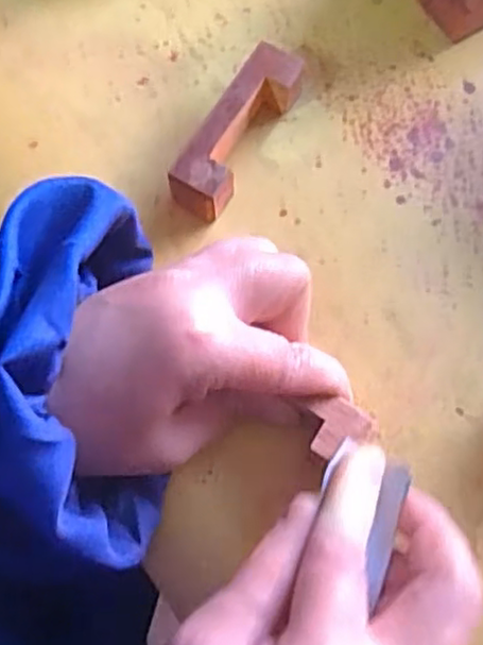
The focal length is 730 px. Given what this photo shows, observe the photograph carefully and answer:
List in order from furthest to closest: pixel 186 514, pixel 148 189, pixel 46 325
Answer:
pixel 148 189 > pixel 186 514 > pixel 46 325

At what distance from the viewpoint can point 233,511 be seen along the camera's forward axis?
27.9 centimetres

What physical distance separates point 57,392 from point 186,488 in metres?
0.069

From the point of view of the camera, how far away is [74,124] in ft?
1.039

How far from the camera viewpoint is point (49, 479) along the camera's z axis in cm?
20.9

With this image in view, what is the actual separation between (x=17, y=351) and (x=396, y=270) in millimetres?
160

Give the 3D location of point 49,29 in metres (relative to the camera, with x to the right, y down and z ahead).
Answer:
(-0.087, -0.133, 0.327)

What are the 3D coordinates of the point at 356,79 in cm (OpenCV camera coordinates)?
(5.2, -11.1, 32.5)

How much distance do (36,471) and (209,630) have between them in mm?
67

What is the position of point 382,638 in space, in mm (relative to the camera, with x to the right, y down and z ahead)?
(40, 89, 210)

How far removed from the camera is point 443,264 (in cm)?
29.9

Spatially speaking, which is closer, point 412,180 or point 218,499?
point 218,499

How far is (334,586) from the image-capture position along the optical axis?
0.692ft

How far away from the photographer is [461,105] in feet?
1.053

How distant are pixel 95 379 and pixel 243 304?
0.054m

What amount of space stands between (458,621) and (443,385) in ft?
0.324

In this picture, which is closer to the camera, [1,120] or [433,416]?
[433,416]

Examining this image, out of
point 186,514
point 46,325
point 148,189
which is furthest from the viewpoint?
point 148,189

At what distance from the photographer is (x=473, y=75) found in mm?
325

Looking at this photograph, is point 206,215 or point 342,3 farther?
point 342,3

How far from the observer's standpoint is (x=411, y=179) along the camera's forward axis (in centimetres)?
31.1

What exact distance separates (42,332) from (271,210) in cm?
12.9

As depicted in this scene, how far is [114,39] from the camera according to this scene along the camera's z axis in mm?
327
